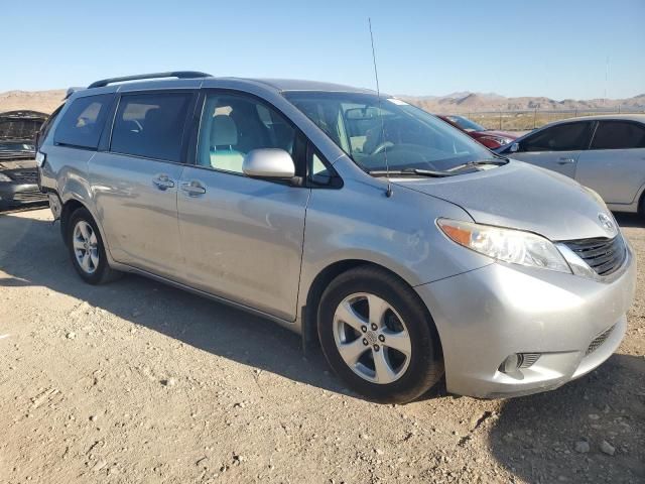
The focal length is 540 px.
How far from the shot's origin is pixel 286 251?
3252mm

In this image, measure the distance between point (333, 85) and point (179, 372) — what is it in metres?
2.34

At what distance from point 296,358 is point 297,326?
35cm

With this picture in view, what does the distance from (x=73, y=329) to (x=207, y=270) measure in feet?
4.01

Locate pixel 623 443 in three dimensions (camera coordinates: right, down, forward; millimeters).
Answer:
(1441, 963, 2604)

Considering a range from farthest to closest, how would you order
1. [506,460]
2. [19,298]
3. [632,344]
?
[19,298]
[632,344]
[506,460]

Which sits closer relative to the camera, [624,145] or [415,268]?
[415,268]

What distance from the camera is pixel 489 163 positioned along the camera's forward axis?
3707mm

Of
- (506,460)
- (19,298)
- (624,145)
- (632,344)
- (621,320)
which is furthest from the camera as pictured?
(624,145)

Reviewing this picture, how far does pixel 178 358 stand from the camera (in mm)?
3619

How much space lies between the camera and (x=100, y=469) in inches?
100.0

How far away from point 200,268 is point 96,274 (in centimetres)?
167

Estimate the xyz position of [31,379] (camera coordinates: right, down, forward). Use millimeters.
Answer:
(-1812, 857, 3389)

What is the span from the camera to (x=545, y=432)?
2723mm

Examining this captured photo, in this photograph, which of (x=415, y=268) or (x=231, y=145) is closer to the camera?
(x=415, y=268)

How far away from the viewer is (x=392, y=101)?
4.24m

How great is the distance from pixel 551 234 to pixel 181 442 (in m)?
2.12

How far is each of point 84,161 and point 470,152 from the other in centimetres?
330

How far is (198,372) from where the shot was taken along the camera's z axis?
3.42 meters

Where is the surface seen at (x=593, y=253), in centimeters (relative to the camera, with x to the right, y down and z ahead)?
(141, 6, 283)

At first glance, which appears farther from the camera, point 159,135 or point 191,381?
point 159,135

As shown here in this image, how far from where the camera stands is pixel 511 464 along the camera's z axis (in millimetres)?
2498

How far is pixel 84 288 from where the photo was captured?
5027 millimetres
